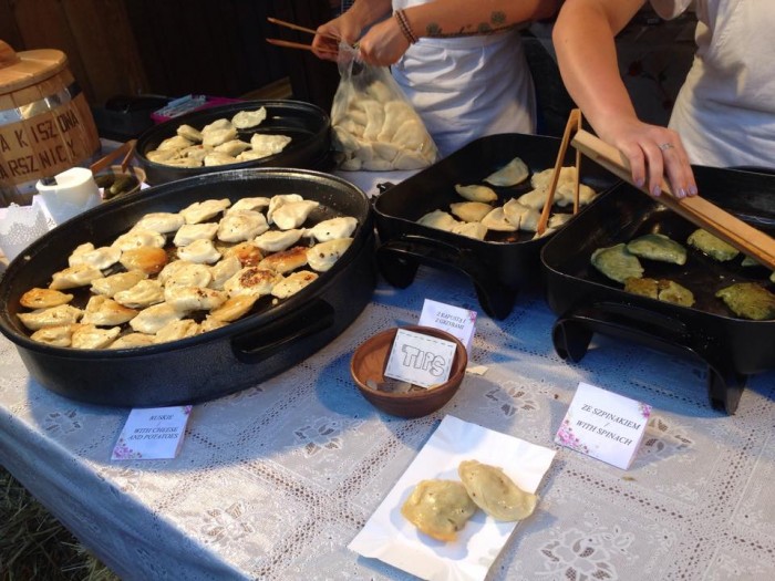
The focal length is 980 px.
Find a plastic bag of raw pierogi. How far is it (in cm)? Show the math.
Pixel: (375, 121)
Opposite edges: (339, 47), (405, 168)
Span in the image = √((405 - 339)² + (168 - 47)²) = 138 px
True span ≈ 25.6 cm
Depth = focal length × true span / span in the image = 980 × 25.6 / 138 = 181.8 cm
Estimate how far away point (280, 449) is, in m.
1.257
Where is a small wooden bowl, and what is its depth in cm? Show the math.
Pixel: (406, 401)
Opposite edges: (350, 369), (461, 382)
Span in the image = √((461 - 350)² + (382 - 369)²) = 112 px
True span ≈ 14.2 cm
Depth = focal length × true span / span in the image = 980 × 14.2 / 112 = 124.2 cm
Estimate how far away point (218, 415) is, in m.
1.322
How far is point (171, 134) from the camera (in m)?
2.082
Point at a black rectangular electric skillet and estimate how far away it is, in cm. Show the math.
Pixel: (463, 252)
Opposite edges: (379, 263), (591, 162)
Span in the image = √((591 - 379)² + (263 - 162)²) = 235 px
True span ≈ 35.2 cm
Depth = focal length × true span / span in the image = 980 × 35.2 / 235 = 146.8 cm
